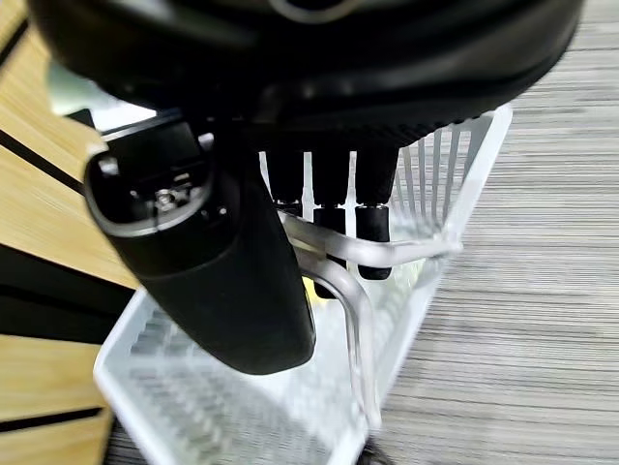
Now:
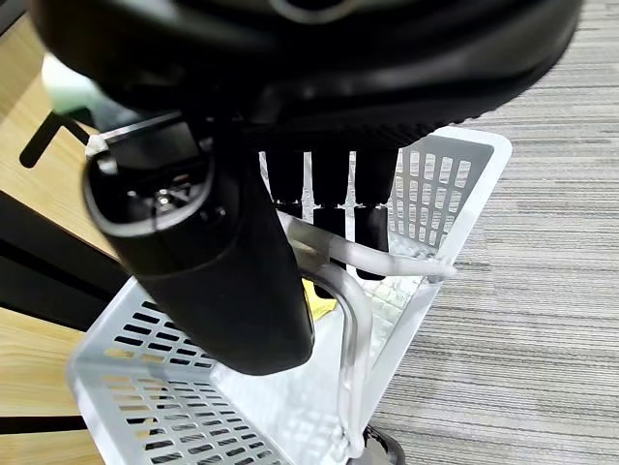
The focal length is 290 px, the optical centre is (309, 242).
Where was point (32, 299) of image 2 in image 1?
out of view
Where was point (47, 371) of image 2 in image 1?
[21, 385]
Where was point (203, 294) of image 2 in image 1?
on the gripper
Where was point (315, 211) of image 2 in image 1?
on the gripper
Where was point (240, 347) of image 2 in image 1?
on the gripper
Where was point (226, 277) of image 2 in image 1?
on the gripper
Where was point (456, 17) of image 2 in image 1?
on the gripper
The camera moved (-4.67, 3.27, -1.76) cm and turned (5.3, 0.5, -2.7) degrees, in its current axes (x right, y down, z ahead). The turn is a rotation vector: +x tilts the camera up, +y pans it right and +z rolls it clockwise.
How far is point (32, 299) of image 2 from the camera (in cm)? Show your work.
Match in image 1: out of view, so can't triangulate
Depth ~ 31.9 cm
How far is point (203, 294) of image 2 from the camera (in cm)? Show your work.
Match in image 1: it moves with the camera, so can't triangulate
Depth ~ 6.4 cm
